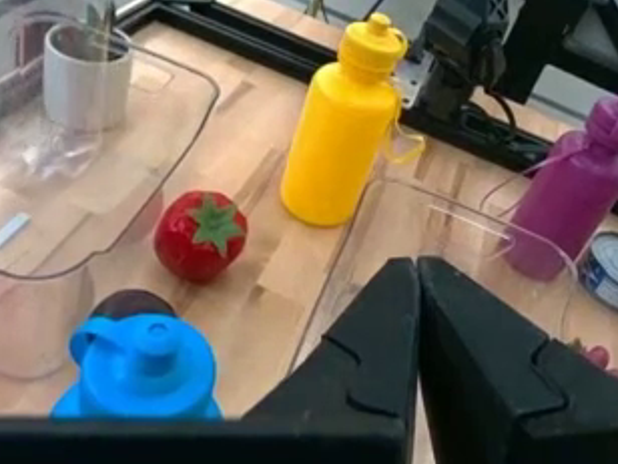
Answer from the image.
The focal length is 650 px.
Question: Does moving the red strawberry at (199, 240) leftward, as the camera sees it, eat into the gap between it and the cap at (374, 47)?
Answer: no

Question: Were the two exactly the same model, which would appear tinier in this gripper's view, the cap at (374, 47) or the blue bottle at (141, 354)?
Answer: the cap

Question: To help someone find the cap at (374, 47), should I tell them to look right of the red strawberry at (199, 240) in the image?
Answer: yes

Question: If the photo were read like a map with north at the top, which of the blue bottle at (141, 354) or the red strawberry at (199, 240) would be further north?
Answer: the red strawberry

